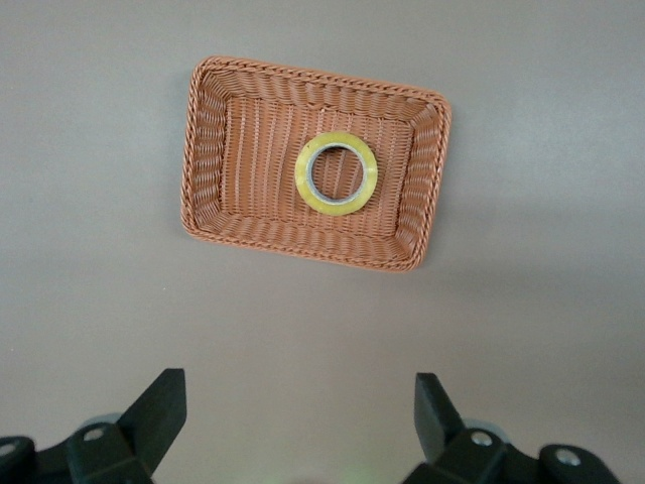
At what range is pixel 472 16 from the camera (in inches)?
21.04

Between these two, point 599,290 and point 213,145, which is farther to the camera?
point 599,290

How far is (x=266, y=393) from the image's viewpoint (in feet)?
2.15

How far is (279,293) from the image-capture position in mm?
622

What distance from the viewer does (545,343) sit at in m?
0.62

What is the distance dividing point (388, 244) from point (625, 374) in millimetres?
446

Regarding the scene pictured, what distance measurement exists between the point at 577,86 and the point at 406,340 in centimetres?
44.8

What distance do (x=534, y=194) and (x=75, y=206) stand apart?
70.4cm

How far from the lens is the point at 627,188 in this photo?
0.57 m

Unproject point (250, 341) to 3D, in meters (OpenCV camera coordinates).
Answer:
(-0.123, 0.155, 0.639)

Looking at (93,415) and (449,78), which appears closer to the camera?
(449,78)

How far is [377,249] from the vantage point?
0.58 m

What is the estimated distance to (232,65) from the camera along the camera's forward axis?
1.644ft

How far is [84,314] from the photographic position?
0.64 meters

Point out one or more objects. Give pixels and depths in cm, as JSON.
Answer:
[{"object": "brown basket", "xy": [207, 151], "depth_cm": 55.2}, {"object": "tape", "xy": [338, 174], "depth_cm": 58.0}]

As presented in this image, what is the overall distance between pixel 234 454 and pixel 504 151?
0.67 meters

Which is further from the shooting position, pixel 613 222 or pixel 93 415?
pixel 93 415

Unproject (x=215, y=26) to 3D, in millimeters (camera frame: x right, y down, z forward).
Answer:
(-157, -311, 549)
